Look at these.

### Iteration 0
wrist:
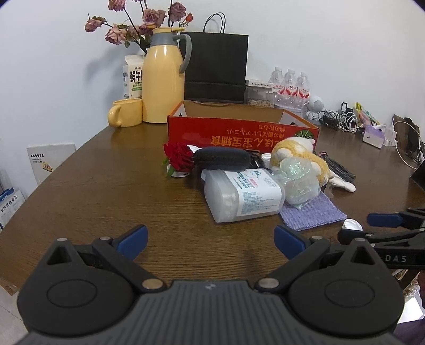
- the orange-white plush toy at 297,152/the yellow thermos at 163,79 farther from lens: the yellow thermos
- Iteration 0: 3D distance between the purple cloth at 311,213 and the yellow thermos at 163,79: 52 centimeters

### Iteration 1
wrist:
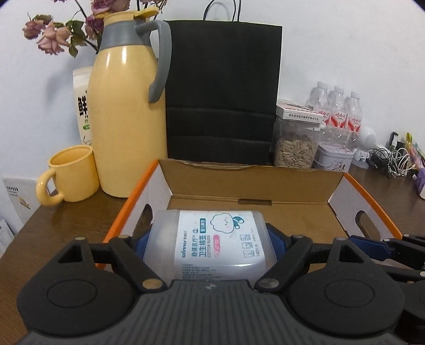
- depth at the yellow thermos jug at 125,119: 26 centimeters
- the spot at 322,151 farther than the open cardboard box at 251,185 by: 12 centimeters
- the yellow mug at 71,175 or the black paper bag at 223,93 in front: the yellow mug
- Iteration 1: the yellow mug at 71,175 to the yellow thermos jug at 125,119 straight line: 14 centimeters
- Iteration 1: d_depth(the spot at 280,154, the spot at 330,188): 12 centimeters
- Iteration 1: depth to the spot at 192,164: 30 centimeters
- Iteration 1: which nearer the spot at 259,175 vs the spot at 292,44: the spot at 259,175
